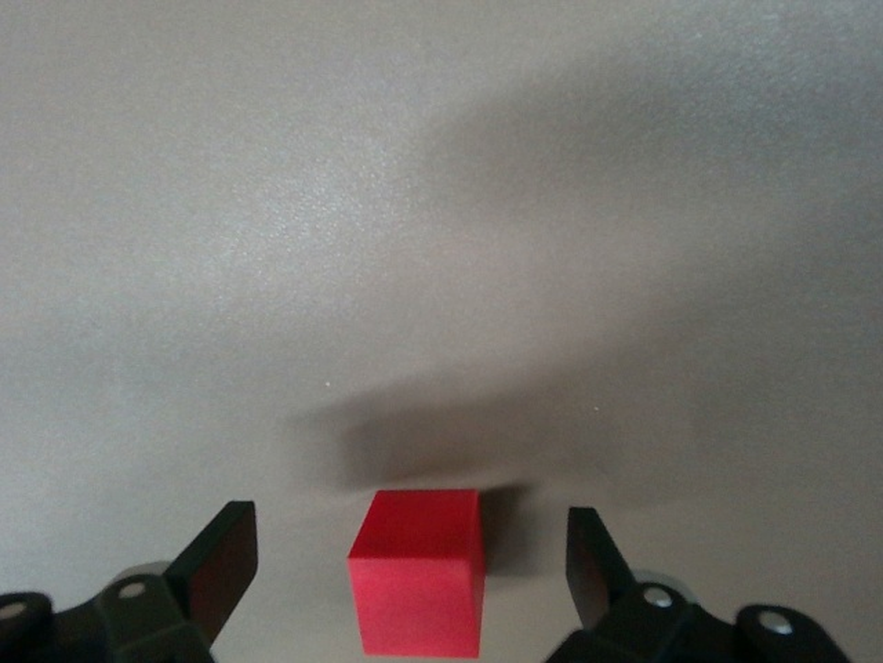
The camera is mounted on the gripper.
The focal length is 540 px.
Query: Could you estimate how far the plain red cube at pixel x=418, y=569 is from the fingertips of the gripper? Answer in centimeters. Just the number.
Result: 1.3
